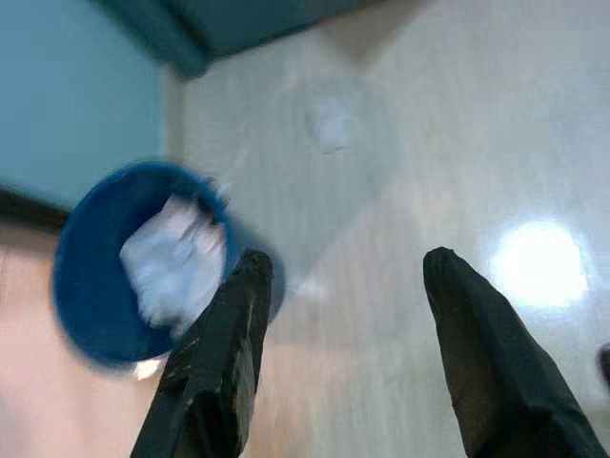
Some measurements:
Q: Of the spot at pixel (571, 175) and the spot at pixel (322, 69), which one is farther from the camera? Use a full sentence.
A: Given the spot at pixel (322, 69) and the spot at pixel (571, 175), the farther one from the lens is the spot at pixel (322, 69).
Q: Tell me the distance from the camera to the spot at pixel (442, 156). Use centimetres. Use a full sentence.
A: From the lens, the spot at pixel (442, 156) is about 77.5 centimetres away.
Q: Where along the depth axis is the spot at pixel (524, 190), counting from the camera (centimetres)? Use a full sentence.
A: The camera sees the spot at pixel (524, 190) at a depth of 70.4 centimetres.
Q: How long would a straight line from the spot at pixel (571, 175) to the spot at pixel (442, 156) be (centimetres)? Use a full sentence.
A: The segment joining the spot at pixel (571, 175) and the spot at pixel (442, 156) has a length of 22.3 centimetres.
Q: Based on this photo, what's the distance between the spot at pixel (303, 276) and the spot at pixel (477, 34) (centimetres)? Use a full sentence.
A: As the crow flies, the spot at pixel (303, 276) to the spot at pixel (477, 34) is 63.0 centimetres.
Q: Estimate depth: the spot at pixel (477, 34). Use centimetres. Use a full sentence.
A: In camera coordinates, the spot at pixel (477, 34) has a depth of 81.9 centimetres.
